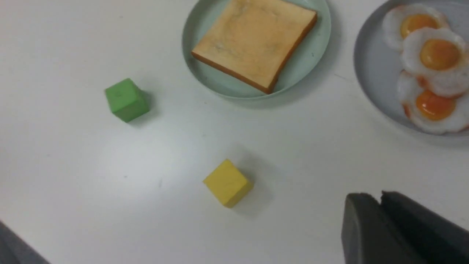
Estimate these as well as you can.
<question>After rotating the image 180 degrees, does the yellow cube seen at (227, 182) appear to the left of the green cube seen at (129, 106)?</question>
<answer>yes</answer>
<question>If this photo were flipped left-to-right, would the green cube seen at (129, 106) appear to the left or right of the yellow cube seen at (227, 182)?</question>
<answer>right</answer>
